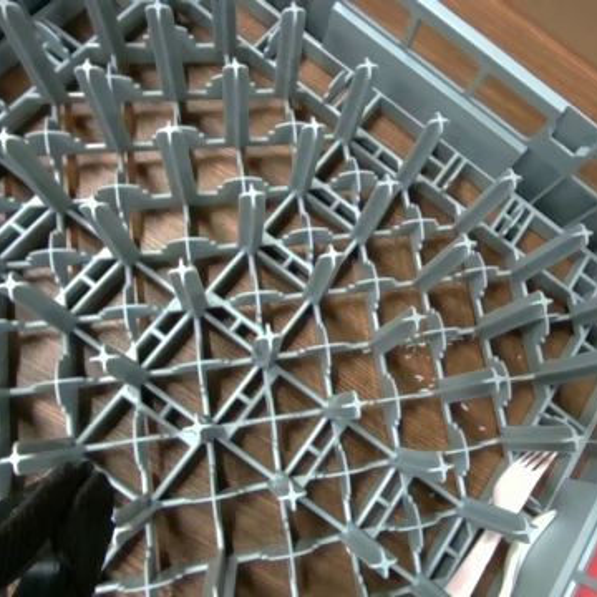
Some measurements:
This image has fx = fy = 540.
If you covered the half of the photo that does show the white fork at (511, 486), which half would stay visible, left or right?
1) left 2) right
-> 1
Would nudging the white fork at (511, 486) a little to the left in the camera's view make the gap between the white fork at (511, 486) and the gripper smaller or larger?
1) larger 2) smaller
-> 2
